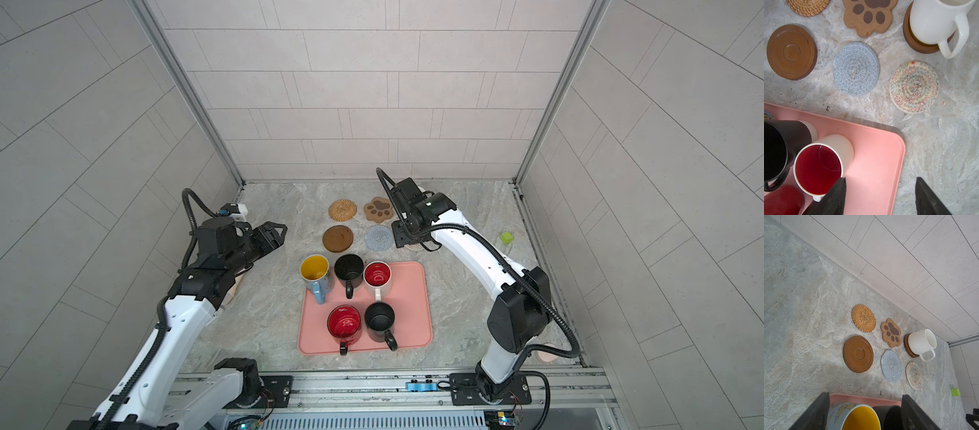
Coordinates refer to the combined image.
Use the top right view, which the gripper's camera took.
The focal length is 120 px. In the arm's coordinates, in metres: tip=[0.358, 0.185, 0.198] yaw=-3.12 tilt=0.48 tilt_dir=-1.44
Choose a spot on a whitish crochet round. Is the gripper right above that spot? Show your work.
Whitish crochet round: pixel (913, 87)
Going straight down, the gripper lands at: (880, 140)
Error right in the picture: about 0.072 m
Error up in the picture: about 0.109 m
Picture right, in the arm's axes = (cos(yaw), sin(yaw)) = (cos(-3.12), sin(-3.12)) = (-1.000, -0.022)
Picture up, in the arm's axes = (-sin(yaw), cos(yaw)) = (0.022, -1.000)
Move = error right * picture right + error up * picture up = 0.072 * (-1.000, -0.022) + 0.109 * (0.022, -1.000) = (-0.070, -0.111) m
Goal = tip + move = (0.358, 0.185) + (-0.070, -0.111) = (0.288, 0.074) m
Length of the move = sqrt((-0.070)^2 + (-0.111)^2) = 0.131 m
Lined up (within 0.02 m)? 0.131 >= 0.02, so no
